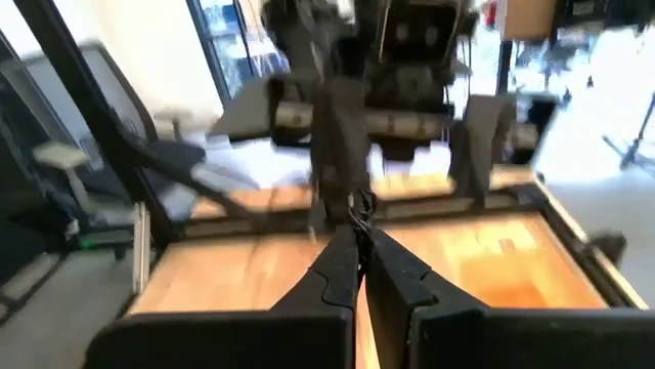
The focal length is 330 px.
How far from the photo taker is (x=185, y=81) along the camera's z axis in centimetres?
331.7

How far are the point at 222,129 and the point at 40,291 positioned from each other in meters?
1.810

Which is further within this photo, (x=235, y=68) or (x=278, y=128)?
(x=235, y=68)

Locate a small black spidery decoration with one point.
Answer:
[359,209]

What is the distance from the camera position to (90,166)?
171.3 centimetres

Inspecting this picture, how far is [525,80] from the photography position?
310.3 centimetres

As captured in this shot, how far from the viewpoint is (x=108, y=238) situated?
72.0 cm

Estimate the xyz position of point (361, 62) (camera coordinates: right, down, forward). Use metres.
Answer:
(0.026, -0.113, 0.308)

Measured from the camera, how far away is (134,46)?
3.085 meters

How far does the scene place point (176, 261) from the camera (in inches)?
25.24

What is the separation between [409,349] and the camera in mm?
60

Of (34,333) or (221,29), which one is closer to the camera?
(34,333)

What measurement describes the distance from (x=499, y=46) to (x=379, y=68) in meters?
2.431

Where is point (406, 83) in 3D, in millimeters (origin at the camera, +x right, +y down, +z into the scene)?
(48, -67, 220)

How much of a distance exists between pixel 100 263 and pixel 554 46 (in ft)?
12.637

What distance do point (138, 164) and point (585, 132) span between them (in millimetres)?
2826

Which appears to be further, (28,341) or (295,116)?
(28,341)

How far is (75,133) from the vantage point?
5.361ft
